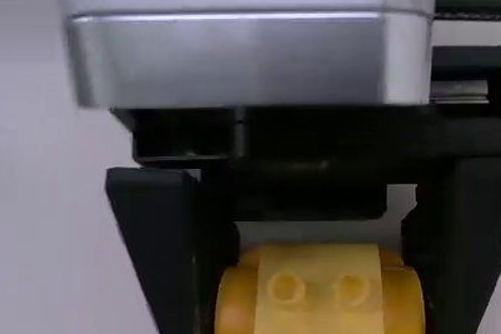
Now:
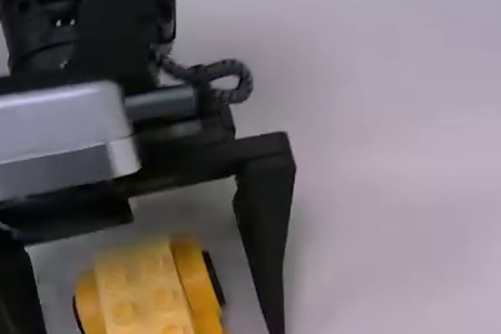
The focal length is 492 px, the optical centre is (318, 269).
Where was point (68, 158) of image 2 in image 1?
moved
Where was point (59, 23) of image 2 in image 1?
moved
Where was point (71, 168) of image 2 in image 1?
moved
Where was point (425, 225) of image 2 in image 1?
out of view
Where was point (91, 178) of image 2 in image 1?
moved
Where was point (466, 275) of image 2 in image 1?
out of view
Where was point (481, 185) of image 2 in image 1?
out of view
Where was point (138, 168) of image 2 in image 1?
moved
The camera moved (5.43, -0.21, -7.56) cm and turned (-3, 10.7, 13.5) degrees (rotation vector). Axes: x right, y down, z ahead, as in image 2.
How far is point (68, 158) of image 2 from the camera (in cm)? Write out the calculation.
Match in image 1: it moved, so can't triangulate
Depth ≈ 12.7 cm
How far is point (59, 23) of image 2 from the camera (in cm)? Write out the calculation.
Match in image 1: it moved, so can't triangulate
Depth ≈ 18.0 cm
